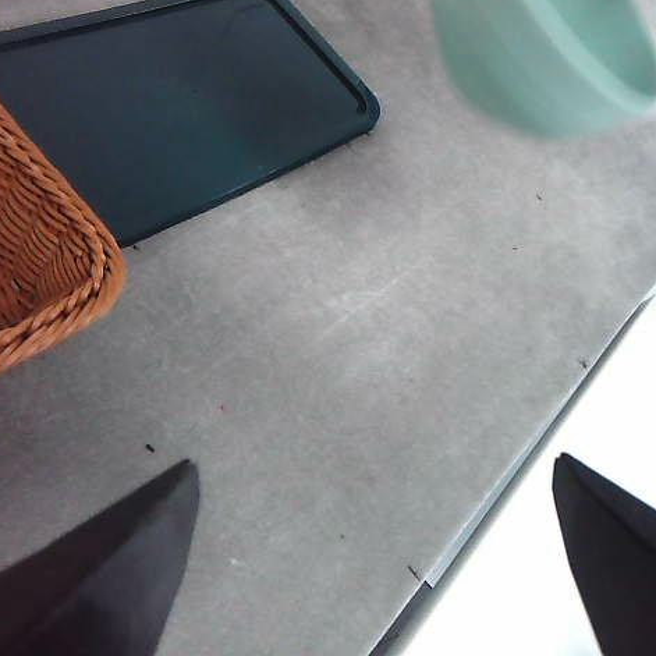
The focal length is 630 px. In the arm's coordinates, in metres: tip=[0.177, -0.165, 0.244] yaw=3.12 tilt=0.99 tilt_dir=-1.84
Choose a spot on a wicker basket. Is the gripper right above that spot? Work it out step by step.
Wicker basket: at (22, 265)
Spot straight below the gripper: (212, 636)
Offset right in the image ≈ -0.122 m
Offset up in the image ≈ 0.158 m
Image right, in the arm's axes = (cos(yaw), sin(yaw)) = (cos(3.12), sin(3.12)) = (-1.000, 0.022)
Image up, in the arm's axes = (-sin(yaw), cos(yaw)) = (-0.022, -1.000)
Move = offset right × image right + offset up × image up = -0.122 × (-1.000, 0.022) + 0.158 × (-0.022, -1.000) = (0.119, -0.161) m
Goal = tip + move = (0.177, -0.165) + (0.119, -0.161) = (0.296, -0.326) m
Distance to move = √(0.119² + (-0.161)²) = 0.200 m
Lined up (within 0.02 m)? 0.200 ≥ 0.02, so no
